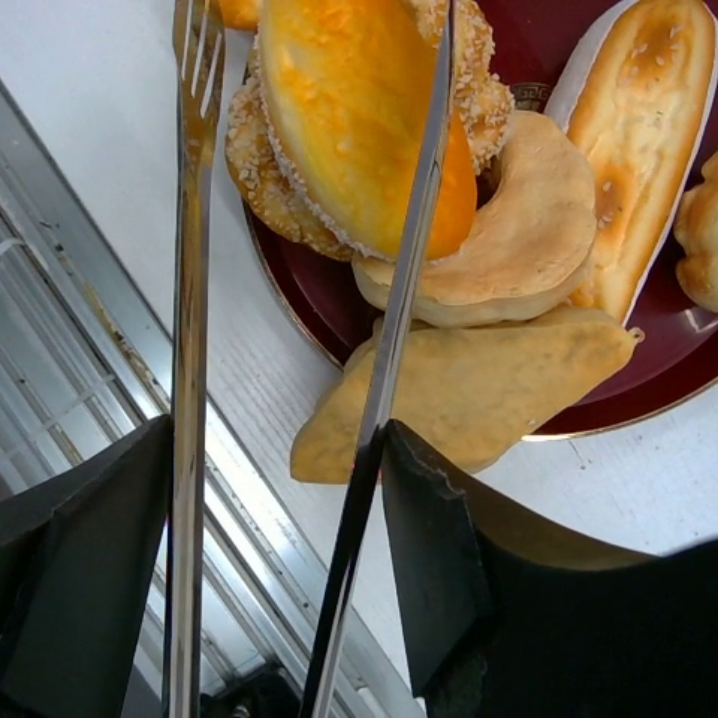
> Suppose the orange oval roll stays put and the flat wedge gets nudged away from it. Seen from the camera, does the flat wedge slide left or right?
Right.
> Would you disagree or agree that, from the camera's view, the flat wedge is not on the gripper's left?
Agree.
